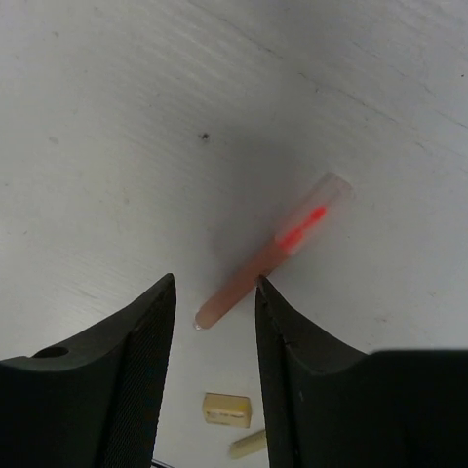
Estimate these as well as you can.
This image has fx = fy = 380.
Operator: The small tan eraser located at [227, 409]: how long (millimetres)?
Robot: 34
